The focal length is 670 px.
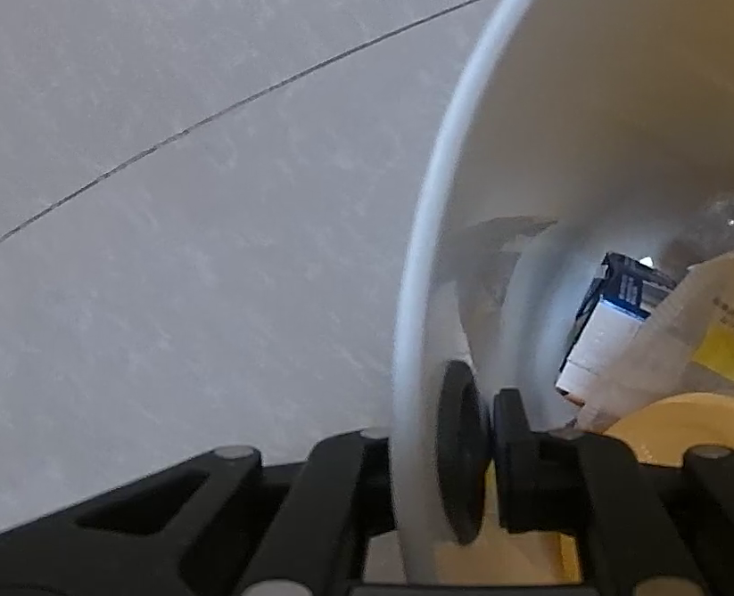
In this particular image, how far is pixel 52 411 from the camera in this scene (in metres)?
0.40

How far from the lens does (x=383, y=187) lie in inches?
14.59

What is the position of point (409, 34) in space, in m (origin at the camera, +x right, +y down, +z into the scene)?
(0.023, -0.159, 0.376)

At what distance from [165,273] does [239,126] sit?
100 millimetres

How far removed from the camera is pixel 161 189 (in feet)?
1.31

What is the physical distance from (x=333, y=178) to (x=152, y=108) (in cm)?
14.0

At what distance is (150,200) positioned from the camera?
0.40 meters

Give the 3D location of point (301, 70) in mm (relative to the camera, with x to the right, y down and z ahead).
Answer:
(-44, -139, 390)

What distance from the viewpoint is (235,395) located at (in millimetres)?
377

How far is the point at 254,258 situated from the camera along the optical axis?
0.38 meters

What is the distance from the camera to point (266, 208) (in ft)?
1.26

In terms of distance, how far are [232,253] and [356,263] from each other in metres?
0.08

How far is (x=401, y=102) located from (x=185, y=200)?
0.14m

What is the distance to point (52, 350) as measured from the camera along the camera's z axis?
0.41m

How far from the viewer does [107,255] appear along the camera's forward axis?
0.40 meters

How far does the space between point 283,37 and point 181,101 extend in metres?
0.08

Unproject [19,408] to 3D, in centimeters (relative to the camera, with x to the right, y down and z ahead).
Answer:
(-24.5, 7.9, 41.0)

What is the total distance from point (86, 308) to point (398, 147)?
0.737 feet
